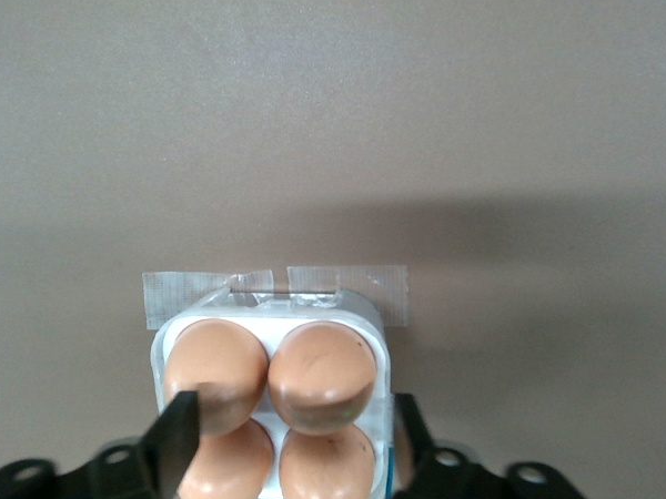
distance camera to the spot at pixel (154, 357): 17.9 cm.
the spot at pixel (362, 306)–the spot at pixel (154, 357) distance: 9.2 cm.
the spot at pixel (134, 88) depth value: 19.2 cm.
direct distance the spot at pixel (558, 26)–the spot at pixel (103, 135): 20.2 cm.
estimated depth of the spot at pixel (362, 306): 19.4 cm.
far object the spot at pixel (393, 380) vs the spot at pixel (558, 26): The spot at pixel (393, 380).
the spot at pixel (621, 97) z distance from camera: 17.6 cm.
